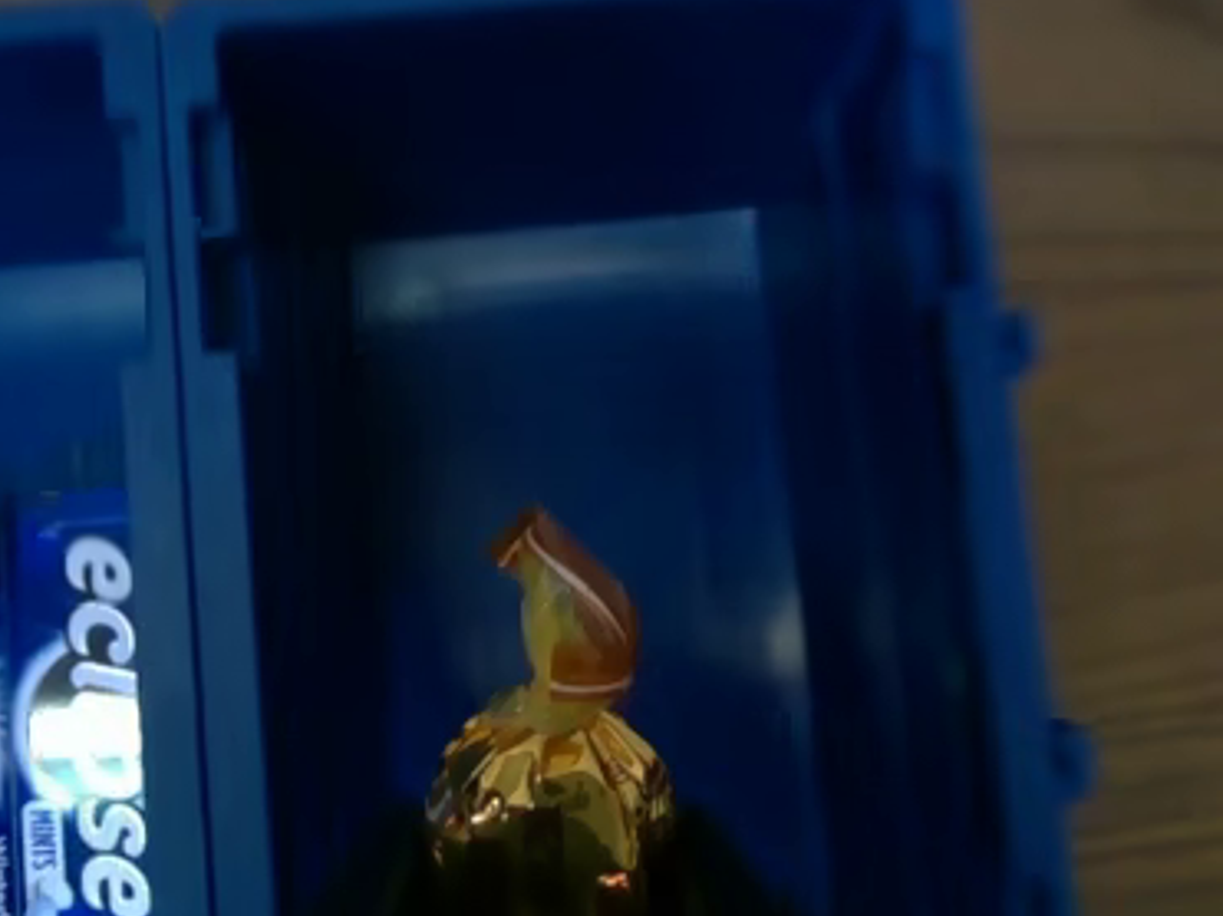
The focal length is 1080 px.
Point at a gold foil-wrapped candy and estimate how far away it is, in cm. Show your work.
Location: (552, 792)
Opposite edges: (444, 768), (672, 807)
Size in the image = sqrt((672 - 444)**2 + (807 - 768)**2) = 231 px
Real size ~ 1.8 cm
Distance from the camera = focal length * real size / size in the image = 1080 * 1.8 / 231 = 8.4 cm
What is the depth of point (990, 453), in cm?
13.4
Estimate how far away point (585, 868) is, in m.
0.079
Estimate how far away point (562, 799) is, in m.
0.081
